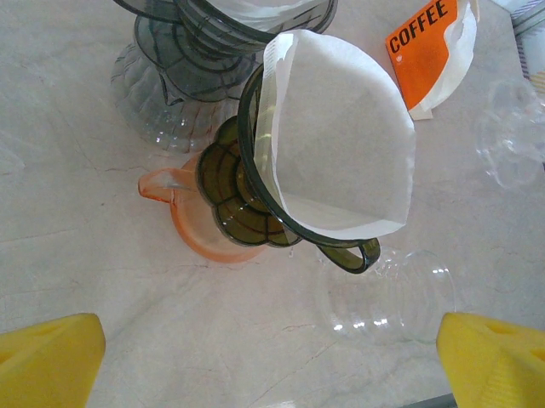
To reach the orange cup at (189,223), the hand has to go left.
To aim the arm at the paper filter at (341,145), jog it 4.4cm right and 1.6cm up.
In the left-right direction, the dark dripper at (255,217) is displaced from the claw by 0.8cm left.
